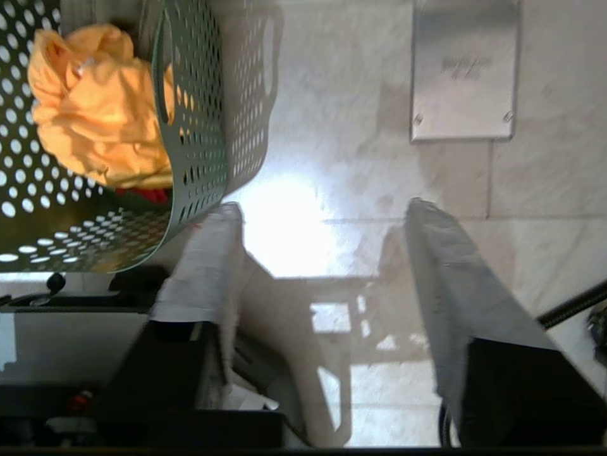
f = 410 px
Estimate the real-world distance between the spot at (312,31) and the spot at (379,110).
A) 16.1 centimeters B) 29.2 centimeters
A
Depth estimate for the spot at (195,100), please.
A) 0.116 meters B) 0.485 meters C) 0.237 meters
B
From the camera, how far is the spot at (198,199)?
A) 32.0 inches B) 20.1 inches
B
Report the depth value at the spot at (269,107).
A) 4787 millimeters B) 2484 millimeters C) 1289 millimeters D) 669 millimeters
D
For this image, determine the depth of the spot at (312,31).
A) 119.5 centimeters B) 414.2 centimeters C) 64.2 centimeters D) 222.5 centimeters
C
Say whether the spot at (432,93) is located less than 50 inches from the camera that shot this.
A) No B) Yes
B
